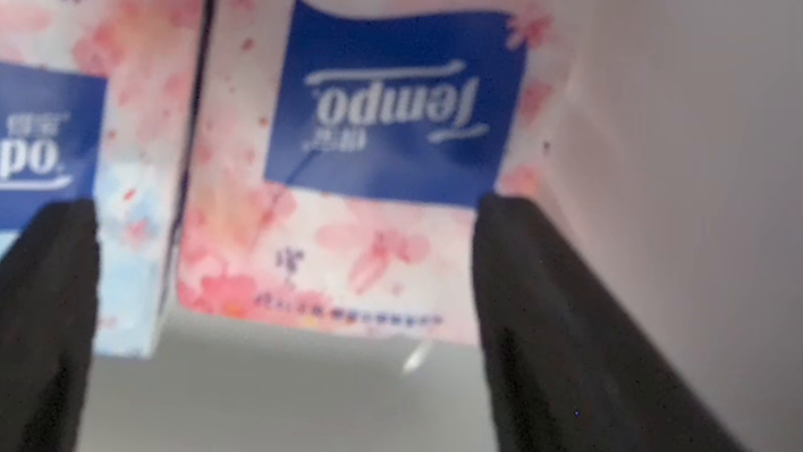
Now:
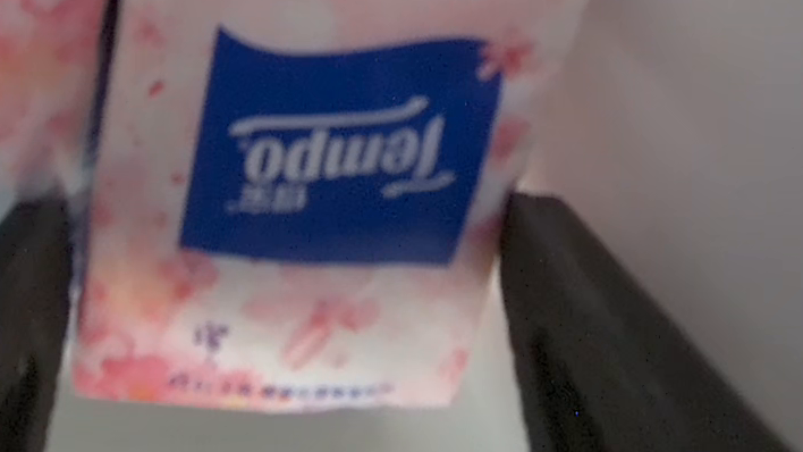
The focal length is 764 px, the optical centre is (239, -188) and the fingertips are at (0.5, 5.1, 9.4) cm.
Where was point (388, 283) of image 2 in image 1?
[435, 222]
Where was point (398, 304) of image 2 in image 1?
[444, 242]
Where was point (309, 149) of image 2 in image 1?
[368, 97]
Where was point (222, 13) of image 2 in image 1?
out of view
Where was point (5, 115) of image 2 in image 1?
[132, 72]
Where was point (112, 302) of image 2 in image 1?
[210, 227]
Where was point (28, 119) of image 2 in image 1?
[150, 81]
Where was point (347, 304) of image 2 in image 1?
[401, 238]
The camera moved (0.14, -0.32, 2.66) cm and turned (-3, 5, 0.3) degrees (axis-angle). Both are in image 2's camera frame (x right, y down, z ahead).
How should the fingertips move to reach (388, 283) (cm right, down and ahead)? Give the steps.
In image 1: (435, 222)
Lens distortion: small
With the camera's turn undone = (435, 222) rotated by (3, -5, -0.3) degrees = (363, 164)
Shift in y = 164 - 283 = -119 px
Pixels from centre = 164 - (-188) = 352 px
Depth = (focal length * move down - pixels from centre * move ahead) / shift = (764 * (-0.32) - 352 * 2.66) / (-119) = (-244.48 - 936.32) / (-119) = -1180.8 / (-119) = 9.9 cm
Right of the camera: about 1.9 cm
Down from the camera: about 5.7 cm
Offset = (right, down, depth) - fingertips = (1.9, 5.7, 9.9) - (0.5, 5.1, 9.4) = (1.4, 0.6, 0.5) cm
Would the fingertips close on that exact spot? yes
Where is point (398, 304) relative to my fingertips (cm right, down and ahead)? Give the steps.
In image 1: (444, 242)
Lens distortion: small
With the camera's turn undone = (444, 242) rotated by (3, -5, -0.3) degrees = (372, 182)
Shift in y = 182 - 304 = -122 px
Pixels from centre = 182 - (-188) = 370 px
Depth = (focal length * move down - pixels from centre * move ahead) / shift = (764 * (-0.32) - 370 * 2.66) / (-122) = (-244.48 - 984.2) / (-122) = -1228.68 / (-122) = 10.1 cm
Right of the camera: about 2.1 cm
Down from the camera: about 6.1 cm
Offset = (right, down, depth) - fingertips = (2.1, 6.1, 10.1) - (0.5, 5.1, 9.4) = (1.6, 1.0, 0.7) cm
Would the fingertips close on that exact spot? maybe
